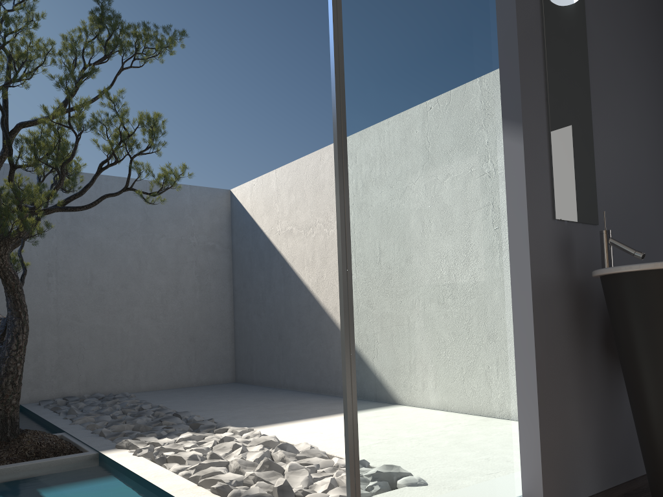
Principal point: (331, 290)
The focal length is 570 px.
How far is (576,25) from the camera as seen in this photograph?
268 centimetres

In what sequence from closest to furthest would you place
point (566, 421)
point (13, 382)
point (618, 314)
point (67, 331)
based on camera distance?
point (618, 314) < point (566, 421) < point (13, 382) < point (67, 331)

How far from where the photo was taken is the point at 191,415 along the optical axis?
5054mm

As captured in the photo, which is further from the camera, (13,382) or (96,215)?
(96,215)

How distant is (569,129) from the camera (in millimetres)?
2585

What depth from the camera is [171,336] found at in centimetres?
758

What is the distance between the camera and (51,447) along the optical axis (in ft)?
12.7

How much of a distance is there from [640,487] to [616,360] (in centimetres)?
58

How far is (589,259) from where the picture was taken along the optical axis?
263 cm

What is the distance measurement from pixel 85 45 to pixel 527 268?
3218 millimetres

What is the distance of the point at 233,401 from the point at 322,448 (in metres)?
2.61

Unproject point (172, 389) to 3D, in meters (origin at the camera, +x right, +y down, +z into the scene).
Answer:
(-2.08, 1.30, 7.49)

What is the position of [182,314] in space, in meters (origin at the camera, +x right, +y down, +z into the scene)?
(-2.00, 0.32, 7.69)

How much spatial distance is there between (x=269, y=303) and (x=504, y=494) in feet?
17.3

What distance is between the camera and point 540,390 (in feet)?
7.69

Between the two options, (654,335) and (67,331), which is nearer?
(654,335)

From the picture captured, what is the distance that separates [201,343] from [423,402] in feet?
20.0

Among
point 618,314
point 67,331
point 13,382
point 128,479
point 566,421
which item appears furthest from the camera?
point 67,331

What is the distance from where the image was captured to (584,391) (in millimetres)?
2538

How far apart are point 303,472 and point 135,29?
3046mm

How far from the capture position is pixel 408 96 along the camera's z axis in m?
2.16

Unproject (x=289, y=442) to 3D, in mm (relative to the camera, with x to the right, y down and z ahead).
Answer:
(-284, 1035, 3890)

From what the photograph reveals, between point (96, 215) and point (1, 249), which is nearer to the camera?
point (1, 249)
